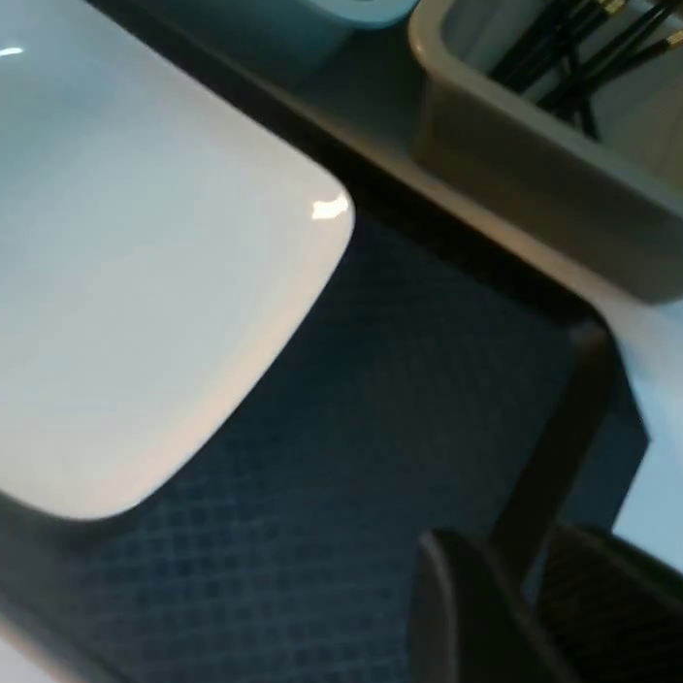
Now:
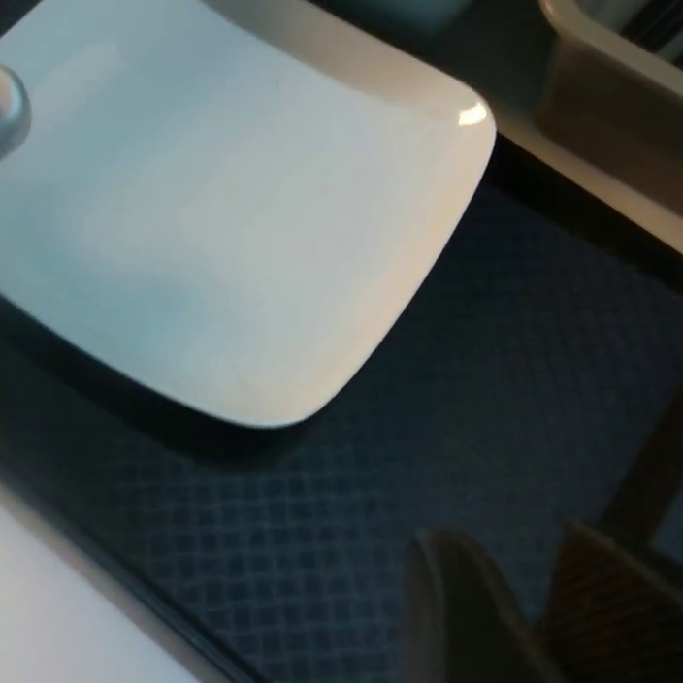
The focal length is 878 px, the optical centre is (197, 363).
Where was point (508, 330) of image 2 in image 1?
[393, 354]
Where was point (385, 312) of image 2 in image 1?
[274, 338]
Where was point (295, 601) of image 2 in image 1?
[190, 633]
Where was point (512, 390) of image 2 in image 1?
[398, 413]
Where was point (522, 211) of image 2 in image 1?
[399, 238]
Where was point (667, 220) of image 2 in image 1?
[537, 248]
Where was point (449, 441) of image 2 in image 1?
[339, 465]
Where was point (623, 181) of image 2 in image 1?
[495, 212]
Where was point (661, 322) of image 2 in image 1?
[534, 345]
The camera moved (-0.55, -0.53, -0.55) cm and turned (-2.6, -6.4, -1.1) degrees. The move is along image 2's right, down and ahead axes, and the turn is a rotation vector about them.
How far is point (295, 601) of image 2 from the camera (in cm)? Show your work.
Same point in image 1: (190, 633)
Lens distortion: small
Without the rotation = (190, 633) rotated by (2.6, 6.4, 1.1) degrees = (283, 592)
Parallax in x = 283 - 295 = -12 px
Pixels from centre = 283 - 197 = 86 px
Depth = (focal length * move right - pixels from centre * move ahead) / parallax = (878 * (-0.55) - 86 * (-0.55)) / (-12) = (-482.9 - (-47.3)) / (-12) = -435.6 / (-12) = 36.3 cm
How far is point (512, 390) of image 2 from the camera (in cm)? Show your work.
Same point in image 1: (398, 413)
Lens distortion: small
Without the rotation = (398, 413) rotated by (2.6, 6.4, 1.1) degrees = (503, 379)
Parallax in y = 379 - 390 = -11 px
Pixels from centre = 379 - 363 = 16 px
Depth = (focal length * move down - pixels from centre * move ahead) / parallax = (878 * (-0.53) - 16 * (-0.55)) / (-11) = (-465.34 - (-8.8)) / (-11) = -456.54 / (-11) = 41.5 cm
